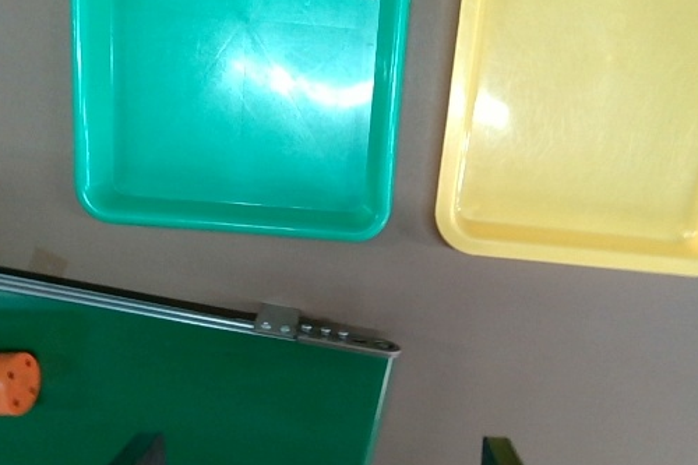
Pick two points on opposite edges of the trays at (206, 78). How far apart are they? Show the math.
Physical size ≈ 24.7 cm
Endpoints: (74, 78), (395, 78)
Size in pixels = 395 − 74 = 321 px
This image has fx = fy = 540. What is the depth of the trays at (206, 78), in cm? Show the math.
Depth = focal length × physical size ÷ size in pixels = 540 × 24.7 ÷ 321 = 41.6 cm
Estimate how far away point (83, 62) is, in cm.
40.9
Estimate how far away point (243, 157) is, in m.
0.449
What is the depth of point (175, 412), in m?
0.422
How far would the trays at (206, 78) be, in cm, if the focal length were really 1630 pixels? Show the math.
Depth = focal length × physical size ÷ size in pixels = 1630 × 24.7 ÷ 321 = 125.4 cm
